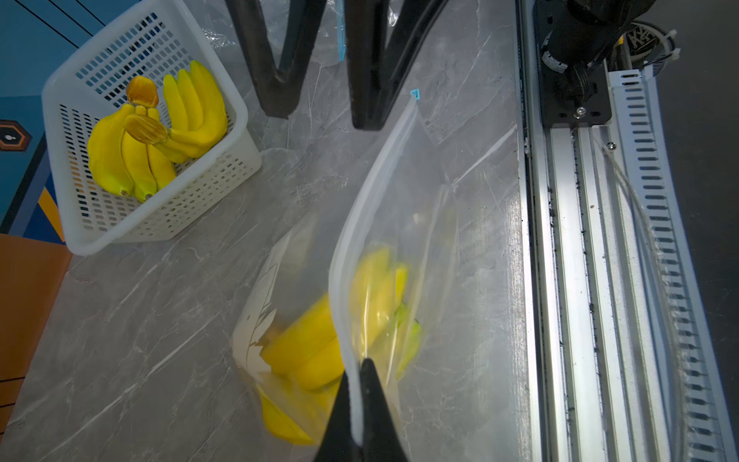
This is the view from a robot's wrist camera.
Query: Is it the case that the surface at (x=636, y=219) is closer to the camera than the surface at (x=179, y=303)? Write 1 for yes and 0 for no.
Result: 1
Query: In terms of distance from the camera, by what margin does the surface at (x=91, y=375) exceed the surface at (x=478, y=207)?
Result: 5.5 centimetres
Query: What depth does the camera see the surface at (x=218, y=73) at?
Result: 33.3 centimetres
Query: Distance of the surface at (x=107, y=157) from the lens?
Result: 35.8 centimetres
